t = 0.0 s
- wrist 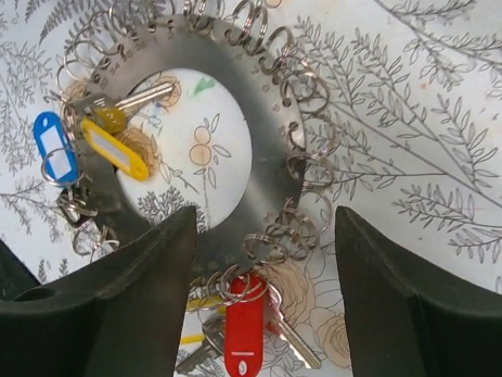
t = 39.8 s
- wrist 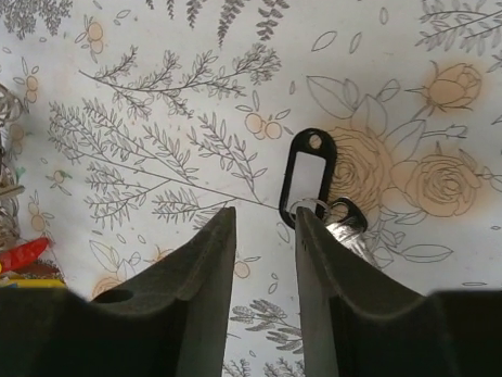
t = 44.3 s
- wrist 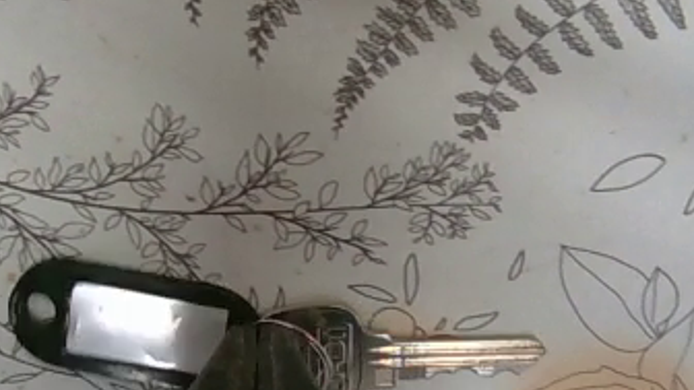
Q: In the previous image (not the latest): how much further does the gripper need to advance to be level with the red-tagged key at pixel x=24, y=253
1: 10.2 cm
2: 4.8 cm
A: 2
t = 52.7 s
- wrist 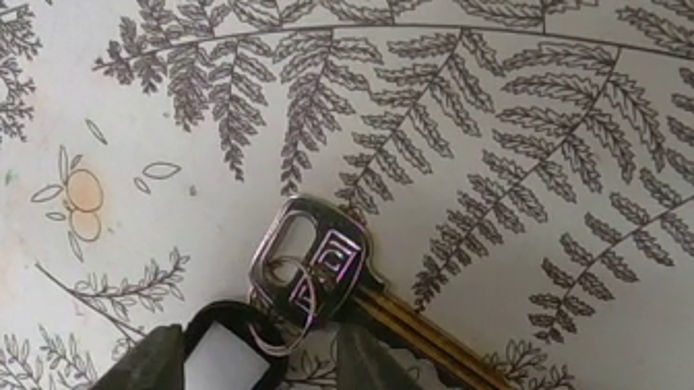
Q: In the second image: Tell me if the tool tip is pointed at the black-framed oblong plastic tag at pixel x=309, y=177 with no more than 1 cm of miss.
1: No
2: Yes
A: 1
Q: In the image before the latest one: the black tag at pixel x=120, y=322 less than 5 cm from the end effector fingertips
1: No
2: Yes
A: 2
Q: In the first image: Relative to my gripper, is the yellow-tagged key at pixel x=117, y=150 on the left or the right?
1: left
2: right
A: 1
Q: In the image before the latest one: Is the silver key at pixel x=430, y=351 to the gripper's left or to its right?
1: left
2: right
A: 2
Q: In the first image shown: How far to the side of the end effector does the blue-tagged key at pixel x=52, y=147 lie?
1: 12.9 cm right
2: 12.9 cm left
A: 2
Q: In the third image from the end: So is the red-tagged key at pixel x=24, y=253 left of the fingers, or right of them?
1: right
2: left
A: 2
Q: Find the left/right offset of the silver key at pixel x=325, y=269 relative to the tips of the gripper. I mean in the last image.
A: 1.3 cm right
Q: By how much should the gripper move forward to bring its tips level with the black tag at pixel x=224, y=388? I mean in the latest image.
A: 0.5 cm
